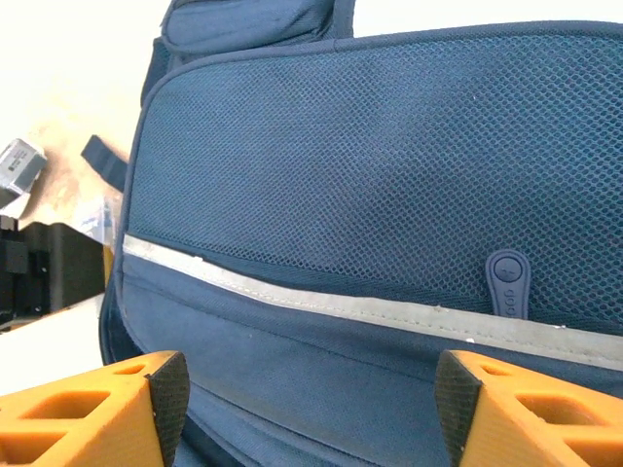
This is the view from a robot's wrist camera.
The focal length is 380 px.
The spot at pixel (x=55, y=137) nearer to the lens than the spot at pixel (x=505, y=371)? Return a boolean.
False

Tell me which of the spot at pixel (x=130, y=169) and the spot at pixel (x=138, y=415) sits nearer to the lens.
The spot at pixel (x=138, y=415)

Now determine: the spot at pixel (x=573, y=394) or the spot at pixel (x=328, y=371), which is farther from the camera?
The spot at pixel (x=328, y=371)

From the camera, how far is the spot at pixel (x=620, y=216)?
About 11.5 centimetres

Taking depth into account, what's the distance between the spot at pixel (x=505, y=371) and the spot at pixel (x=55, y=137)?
About 47.7 centimetres

